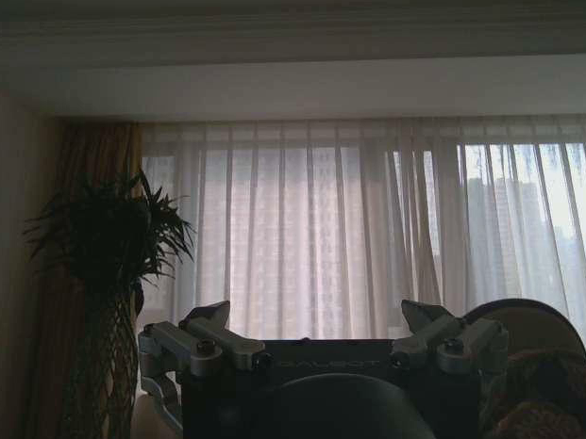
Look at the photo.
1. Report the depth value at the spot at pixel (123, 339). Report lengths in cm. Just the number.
183.0
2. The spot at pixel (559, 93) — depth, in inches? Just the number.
85.2
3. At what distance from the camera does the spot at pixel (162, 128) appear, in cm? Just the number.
269.4
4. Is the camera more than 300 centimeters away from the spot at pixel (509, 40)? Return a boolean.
false
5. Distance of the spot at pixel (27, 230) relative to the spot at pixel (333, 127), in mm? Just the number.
2059
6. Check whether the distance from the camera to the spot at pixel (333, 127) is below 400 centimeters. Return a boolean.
true
